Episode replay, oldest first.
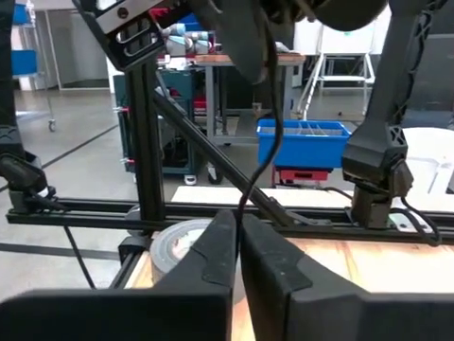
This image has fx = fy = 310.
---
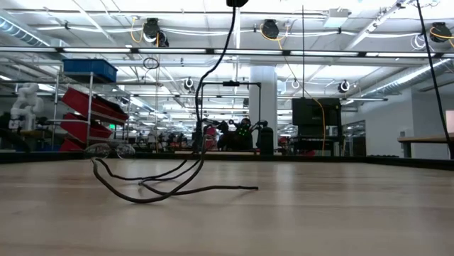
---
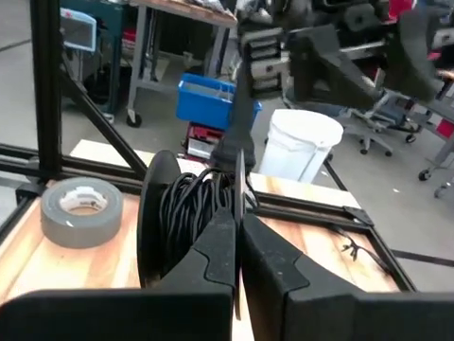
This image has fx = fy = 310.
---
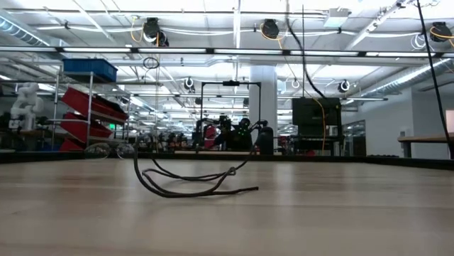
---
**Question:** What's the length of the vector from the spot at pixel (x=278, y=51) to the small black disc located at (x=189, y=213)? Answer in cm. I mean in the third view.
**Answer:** Approximately 18.2 cm.

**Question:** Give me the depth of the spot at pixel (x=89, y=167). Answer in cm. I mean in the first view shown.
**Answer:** Around 278.7 cm.

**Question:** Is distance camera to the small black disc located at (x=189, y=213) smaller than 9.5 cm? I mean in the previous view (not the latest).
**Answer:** No.

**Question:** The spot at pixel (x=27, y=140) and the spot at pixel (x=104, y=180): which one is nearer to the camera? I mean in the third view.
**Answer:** I'd say the spot at pixel (x=104, y=180).

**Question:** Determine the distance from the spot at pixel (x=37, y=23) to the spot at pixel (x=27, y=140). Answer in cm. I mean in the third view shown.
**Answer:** They're about 179.2 cm apart.

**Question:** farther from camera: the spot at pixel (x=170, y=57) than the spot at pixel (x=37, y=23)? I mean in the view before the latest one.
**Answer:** Yes.

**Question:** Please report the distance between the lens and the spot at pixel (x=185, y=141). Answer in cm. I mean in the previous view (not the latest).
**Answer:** Approximately 227.2 cm.

